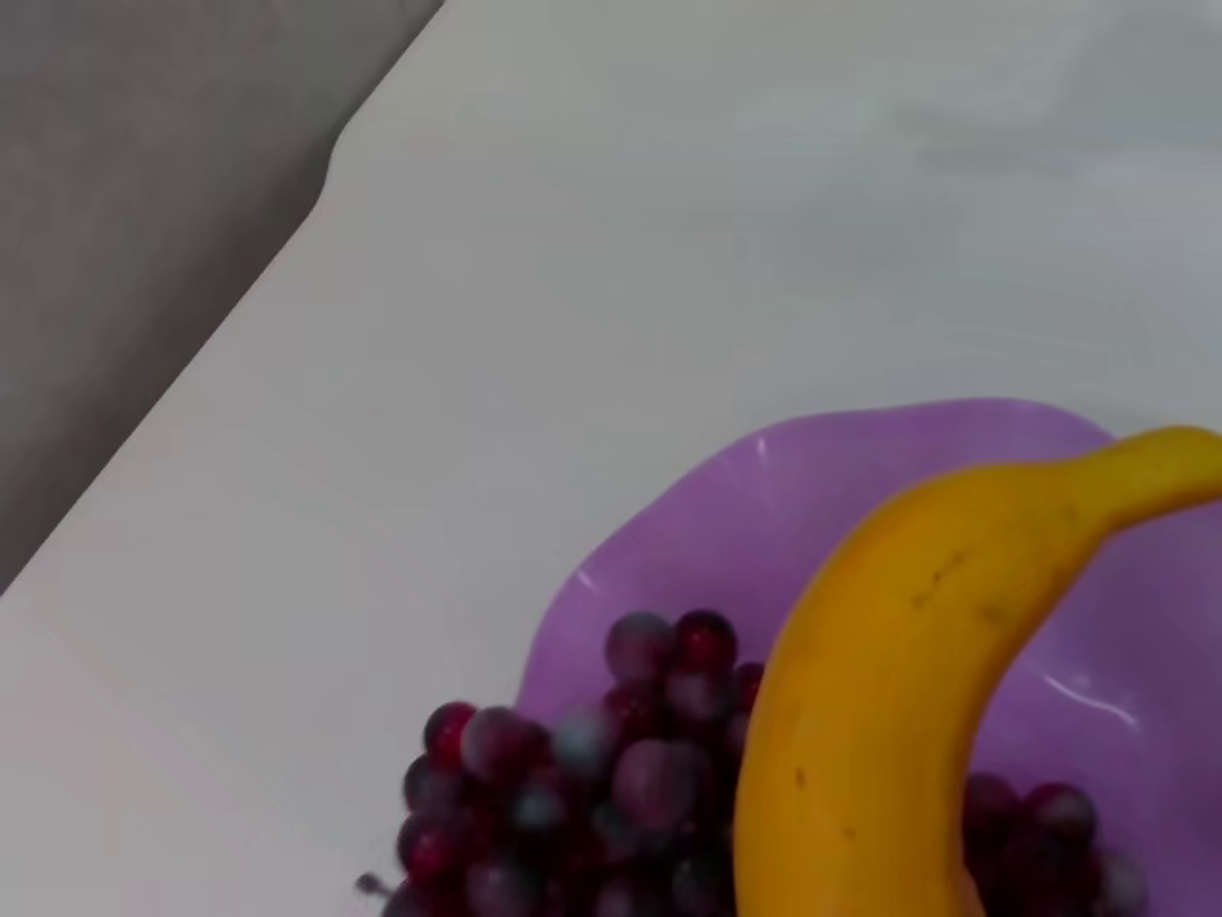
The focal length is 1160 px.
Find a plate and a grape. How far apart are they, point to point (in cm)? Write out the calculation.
Plate: at (1104, 705), depth ≈ 29.5 cm
Grape: at (638, 648), depth ≈ 29.2 cm
Difference across the image ≈ 11.8 cm
Depth difference = 29.5 - 29.2 = 0.3 cm
Distance = √(difference across the image² + depth difference²) = √(11.8² + 0.3²) = 11.8 cm
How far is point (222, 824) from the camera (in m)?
0.397
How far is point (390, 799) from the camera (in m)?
0.373
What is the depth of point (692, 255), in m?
0.444
